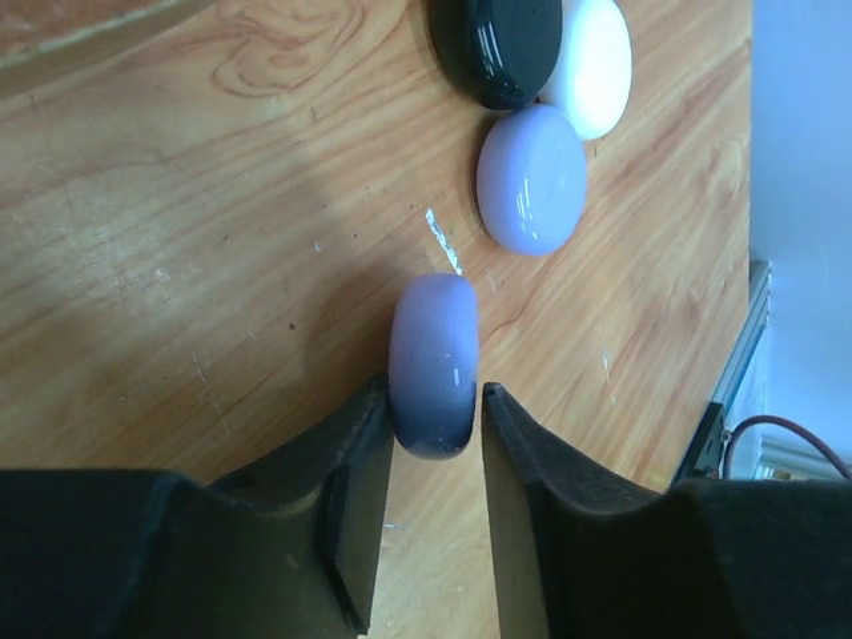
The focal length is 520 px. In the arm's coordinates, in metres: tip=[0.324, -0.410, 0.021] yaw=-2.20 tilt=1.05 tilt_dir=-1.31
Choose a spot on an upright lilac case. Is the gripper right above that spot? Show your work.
Upright lilac case: pixel (433, 350)
Spot straight below the gripper: (401, 381)
Error right in the image ≈ -0.021 m (measured in the arm's xy plane; from this camera angle, the point appears right of the landing spot)
Error up in the image ≈ 0.017 m
Image right, in the arm's axes = (cos(yaw), sin(yaw)) = (cos(-2.20), sin(-2.20)) = (-0.589, -0.808)
Image up, in the arm's axes = (-sin(yaw), cos(yaw)) = (0.808, -0.589)
Move = error right × image right + error up × image up = -0.021 × (-0.589, -0.808) + 0.017 × (0.808, -0.589) = (0.026, 0.007) m
Target = tip + move = (0.324, -0.410) + (0.026, 0.007) = (0.350, -0.403) m
Distance to move = √(0.026² + 0.007²) = 0.027 m
Lined up (within 0.02 m)? 0.027 ≥ 0.02, so no
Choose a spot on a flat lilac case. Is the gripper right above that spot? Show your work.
Flat lilac case: pixel (531, 180)
Spot straight below the gripper: (401, 381)
Error right in the image ≈ 0.033 m
Error up in the image ≈ 0.061 m
Image right, in the arm's axes = (cos(yaw), sin(yaw)) = (cos(-2.20), sin(-2.20)) = (-0.589, -0.808)
Image up, in the arm's axes = (-sin(yaw), cos(yaw)) = (0.808, -0.589)
Move = error right × image right + error up × image up = 0.033 × (-0.589, -0.808) + 0.061 × (0.808, -0.589) = (0.030, -0.063) m
Target = tip + move = (0.324, -0.410) + (0.030, -0.063) = (0.354, -0.473) m
Distance to move = √(0.030² + (-0.063)²) = 0.070 m
Lined up (within 0.02 m)? 0.070 ≥ 0.02, so no
